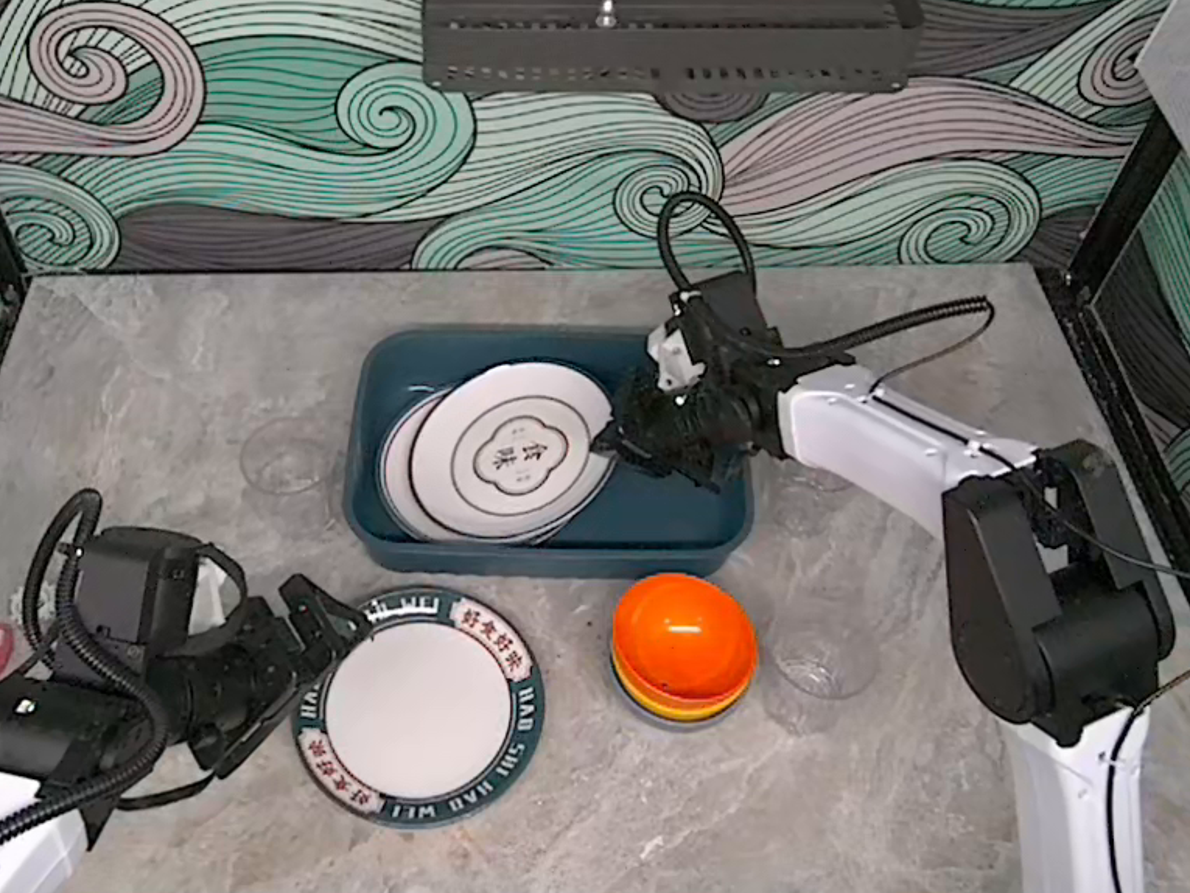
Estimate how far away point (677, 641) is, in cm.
91.2
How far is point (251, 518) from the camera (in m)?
1.050
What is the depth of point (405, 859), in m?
0.847
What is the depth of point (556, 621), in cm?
98.0
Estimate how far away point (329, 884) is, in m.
0.834
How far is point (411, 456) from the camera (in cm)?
105.7
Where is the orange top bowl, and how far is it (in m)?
(680, 638), 0.920 m
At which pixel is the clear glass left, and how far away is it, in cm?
(294, 475), 104.4 cm
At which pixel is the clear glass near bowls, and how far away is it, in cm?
(809, 674), 94.1 cm
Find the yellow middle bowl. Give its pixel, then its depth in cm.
(646, 700), 86.9 cm
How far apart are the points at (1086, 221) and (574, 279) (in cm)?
56.5
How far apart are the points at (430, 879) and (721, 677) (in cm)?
26.4
